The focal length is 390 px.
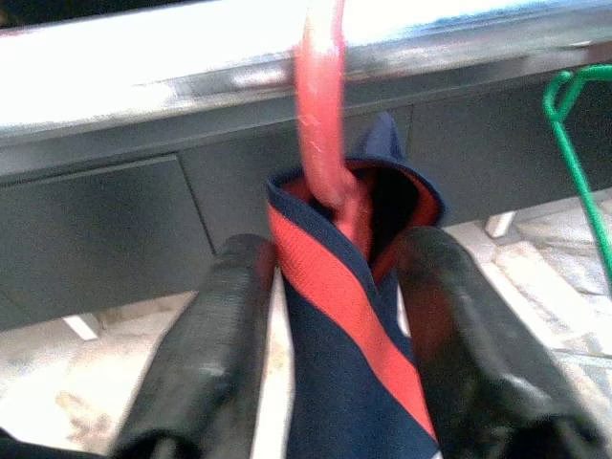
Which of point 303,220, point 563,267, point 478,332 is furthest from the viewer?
point 563,267

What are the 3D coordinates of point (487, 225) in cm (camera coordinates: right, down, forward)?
(50.8, -0.3, 110.1)

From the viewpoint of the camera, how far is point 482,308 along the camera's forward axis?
0.063 m

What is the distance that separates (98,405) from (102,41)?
3.213ft

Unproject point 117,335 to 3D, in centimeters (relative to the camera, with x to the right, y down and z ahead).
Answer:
(-48.1, 27.2, 95.2)

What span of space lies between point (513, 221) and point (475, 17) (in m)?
1.193

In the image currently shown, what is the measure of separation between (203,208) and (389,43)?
0.581 metres

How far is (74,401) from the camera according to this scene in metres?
0.845

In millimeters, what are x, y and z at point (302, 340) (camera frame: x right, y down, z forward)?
(-2, 29, 98)

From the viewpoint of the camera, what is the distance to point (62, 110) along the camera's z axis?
0.236ft

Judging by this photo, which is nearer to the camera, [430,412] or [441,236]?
[430,412]

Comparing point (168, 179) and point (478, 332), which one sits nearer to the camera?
point (478, 332)

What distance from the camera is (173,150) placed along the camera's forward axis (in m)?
0.541

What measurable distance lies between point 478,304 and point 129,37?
75 mm

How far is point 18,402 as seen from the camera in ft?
2.786

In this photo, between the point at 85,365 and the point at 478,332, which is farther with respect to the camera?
the point at 85,365

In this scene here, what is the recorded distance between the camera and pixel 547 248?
1.051m

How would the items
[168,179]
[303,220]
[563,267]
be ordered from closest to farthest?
1. [303,220]
2. [168,179]
3. [563,267]

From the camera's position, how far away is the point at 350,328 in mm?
96

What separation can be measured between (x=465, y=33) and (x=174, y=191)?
1.836 feet

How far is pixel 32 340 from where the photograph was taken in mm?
950

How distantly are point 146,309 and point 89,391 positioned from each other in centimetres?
22.2

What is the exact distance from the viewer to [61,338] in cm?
95.1
